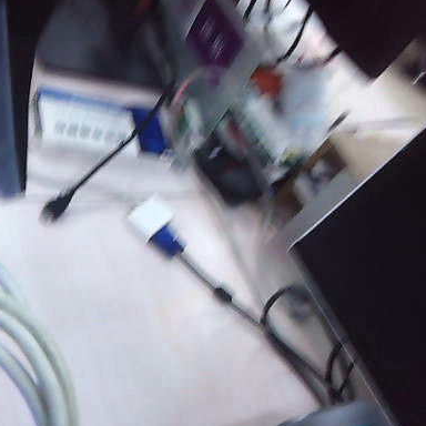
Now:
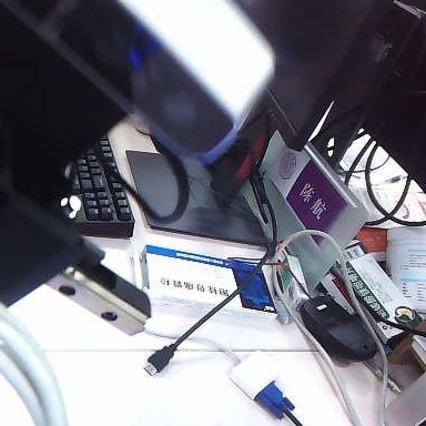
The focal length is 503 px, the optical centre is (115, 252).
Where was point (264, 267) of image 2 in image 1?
[162, 109]
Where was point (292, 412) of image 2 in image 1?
[182, 252]
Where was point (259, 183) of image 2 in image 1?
[158, 20]
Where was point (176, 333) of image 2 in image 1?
[73, 179]
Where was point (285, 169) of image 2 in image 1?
[186, 3]
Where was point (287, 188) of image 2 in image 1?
[188, 24]
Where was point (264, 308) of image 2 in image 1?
[162, 151]
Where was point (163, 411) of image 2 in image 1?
[58, 257]
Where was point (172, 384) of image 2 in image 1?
[69, 232]
